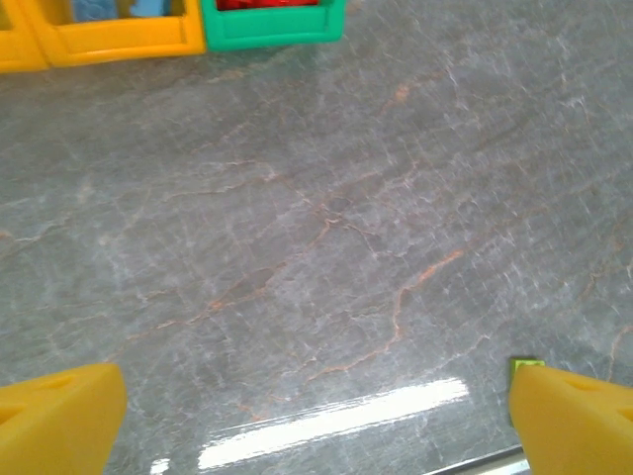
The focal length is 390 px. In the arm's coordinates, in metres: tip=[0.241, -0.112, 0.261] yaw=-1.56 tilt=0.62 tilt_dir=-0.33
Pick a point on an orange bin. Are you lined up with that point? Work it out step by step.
Orange bin: at (71, 44)
Going straight down, the gripper lands at: (252, 315)
Error right in the picture ≈ -0.142 m
Error up in the picture ≈ 0.211 m
Picture right, in the arm's axes = (cos(yaw), sin(yaw)) = (cos(-1.56), sin(-1.56)) = (0.011, -1.000)
Picture up, in the arm's axes = (-sin(yaw), cos(yaw)) = (1.000, 0.011)
Move = error right × picture right + error up × picture up = -0.142 × (0.011, -1.000) + 0.211 × (1.000, 0.011) = (0.209, 0.144) m
Goal = tip + move = (0.241, -0.112) + (0.209, 0.144) = (0.450, 0.032) m
Distance to move = √(0.209² + 0.144²) = 0.254 m
Lined up (within 0.02 m)? 0.254 ≥ 0.02, so no
